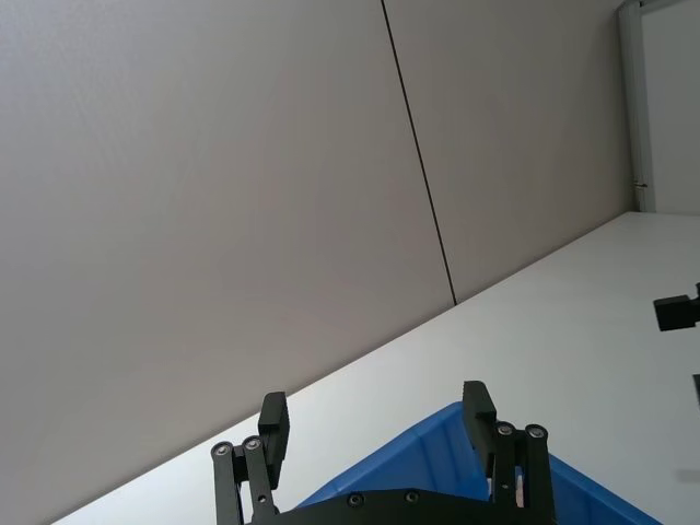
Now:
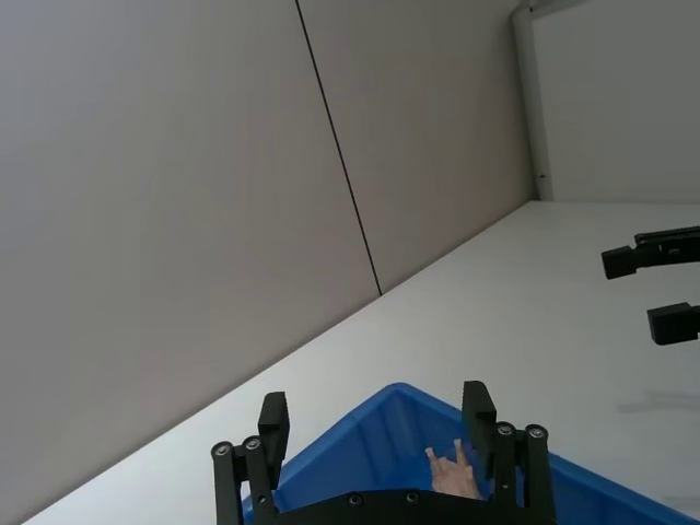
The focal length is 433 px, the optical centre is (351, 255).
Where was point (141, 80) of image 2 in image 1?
[236, 94]
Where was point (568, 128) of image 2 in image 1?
[679, 133]
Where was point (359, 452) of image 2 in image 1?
[419, 467]
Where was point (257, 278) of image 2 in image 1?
[333, 281]
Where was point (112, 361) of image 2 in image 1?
[199, 350]
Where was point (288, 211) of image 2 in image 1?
[366, 218]
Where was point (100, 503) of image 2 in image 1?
[184, 477]
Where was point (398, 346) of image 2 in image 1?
[469, 359]
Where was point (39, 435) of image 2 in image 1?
[138, 410]
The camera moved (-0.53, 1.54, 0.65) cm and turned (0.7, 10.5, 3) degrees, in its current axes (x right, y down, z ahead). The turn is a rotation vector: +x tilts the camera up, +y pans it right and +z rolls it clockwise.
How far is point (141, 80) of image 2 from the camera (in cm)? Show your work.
Same point in image 1: (236, 94)
Lens distortion: small
With the camera's turn undone = (236, 94) rotated by (-0.7, -10.5, -3) degrees = (137, 98)
Disparity in y = 98 − 80 = 18 px
Pixels from centre = 98 − 255 = -157 px
Depth = (focal length × move down − pixels from centre × move ahead) ÷ disparity = (433 × 1.54 − (-157) × 0.65) ÷ 18 = (666.82 − (-102.05)) ÷ 18 = 768.87 ÷ 18 = 42.7 cm
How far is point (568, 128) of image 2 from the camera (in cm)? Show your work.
Same point in image 1: (679, 133)
Lens distortion: small
With the camera's turn undone = (679, 133) rotated by (-0.7, -10.5, -3) degrees = (562, 138)
Disparity in y = 138 − 128 = 10 px
Pixels from centre = 138 − 255 = -117 px
Depth = (focal length × move down − pixels from centre × move ahead) ÷ disparity = (433 × 1.54 − (-117) × 0.65) ÷ 10 = (666.82 − (-76.05)) ÷ 10 = 742.87 ÷ 10 = 74.3 cm
